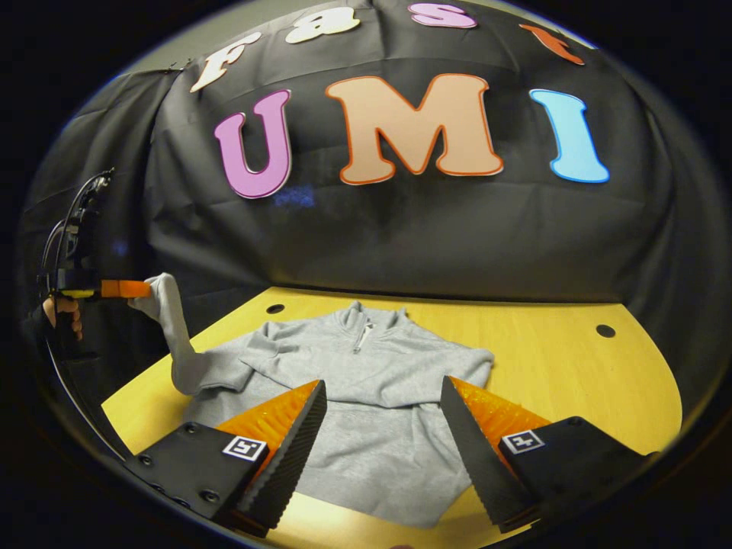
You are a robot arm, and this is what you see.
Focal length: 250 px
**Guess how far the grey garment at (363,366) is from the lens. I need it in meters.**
~0.397 m

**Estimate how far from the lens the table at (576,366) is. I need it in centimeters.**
~29.3 cm

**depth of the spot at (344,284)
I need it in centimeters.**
~70.3 cm

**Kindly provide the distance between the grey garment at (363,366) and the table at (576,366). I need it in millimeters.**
~403 mm

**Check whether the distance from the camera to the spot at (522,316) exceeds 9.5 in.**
yes

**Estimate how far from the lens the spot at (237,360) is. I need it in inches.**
~17.4 in

